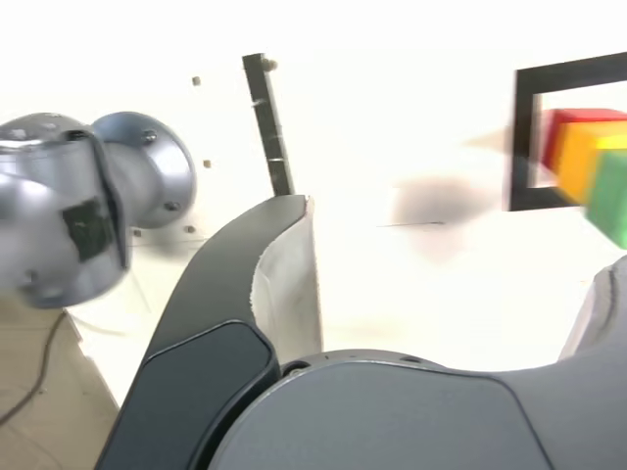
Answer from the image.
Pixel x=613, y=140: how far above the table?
Its height is 8.4 centimetres.
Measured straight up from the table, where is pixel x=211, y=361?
Its height is 25.7 centimetres.
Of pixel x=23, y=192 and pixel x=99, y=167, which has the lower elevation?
Pixel x=99, y=167 is lower.
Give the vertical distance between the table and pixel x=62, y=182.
Its height is 11.7 centimetres.
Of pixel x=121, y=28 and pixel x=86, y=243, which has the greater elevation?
It's pixel x=86, y=243.
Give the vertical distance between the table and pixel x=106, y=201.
It's 9.6 centimetres up.
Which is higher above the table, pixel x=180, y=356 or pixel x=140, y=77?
It's pixel x=180, y=356.
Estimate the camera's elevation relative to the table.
The camera is at 30.4 centimetres.
